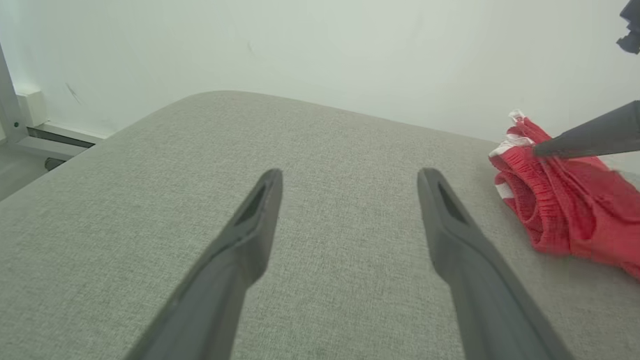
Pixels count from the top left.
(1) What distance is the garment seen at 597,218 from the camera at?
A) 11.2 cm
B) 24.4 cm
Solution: B
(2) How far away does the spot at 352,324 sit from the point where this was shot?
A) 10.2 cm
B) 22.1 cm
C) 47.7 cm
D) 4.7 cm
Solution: B
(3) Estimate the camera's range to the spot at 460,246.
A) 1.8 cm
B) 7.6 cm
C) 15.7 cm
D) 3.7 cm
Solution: B
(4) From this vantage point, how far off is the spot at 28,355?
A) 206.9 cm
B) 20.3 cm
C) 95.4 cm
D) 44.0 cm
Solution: B
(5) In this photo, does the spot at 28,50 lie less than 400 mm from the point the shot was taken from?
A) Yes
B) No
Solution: B
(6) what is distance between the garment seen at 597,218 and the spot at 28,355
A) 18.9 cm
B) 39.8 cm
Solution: B
